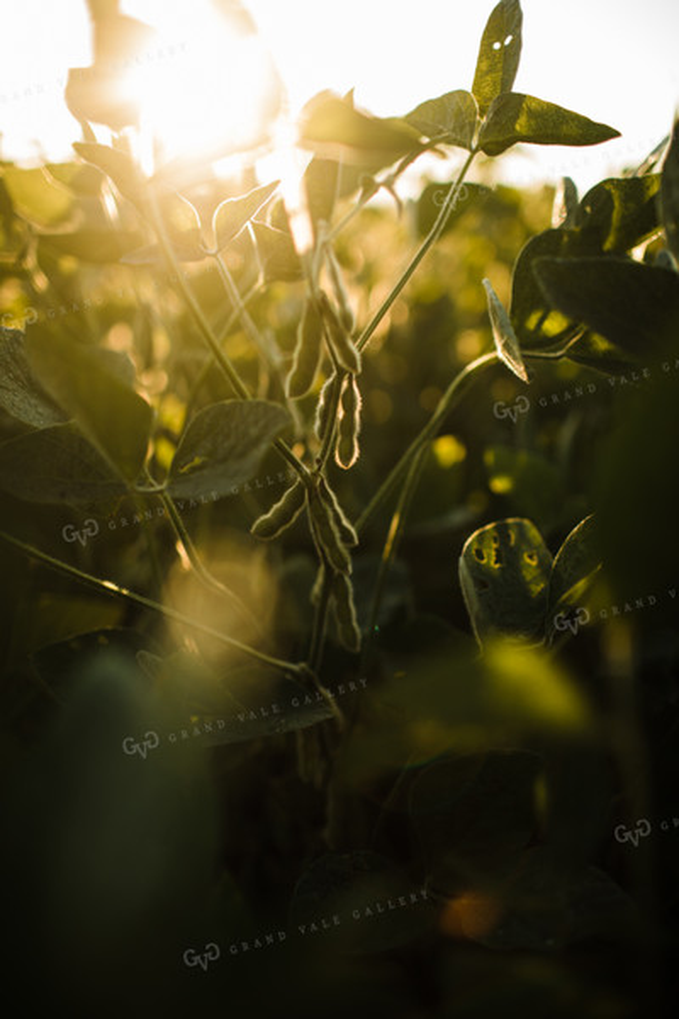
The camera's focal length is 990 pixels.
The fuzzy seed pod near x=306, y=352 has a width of 1.1 centimetres.
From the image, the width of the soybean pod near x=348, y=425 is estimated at 0.8 centimetres.
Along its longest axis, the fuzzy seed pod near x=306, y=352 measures 4.1 centimetres.
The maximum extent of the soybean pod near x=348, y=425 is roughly 4.0 centimetres.
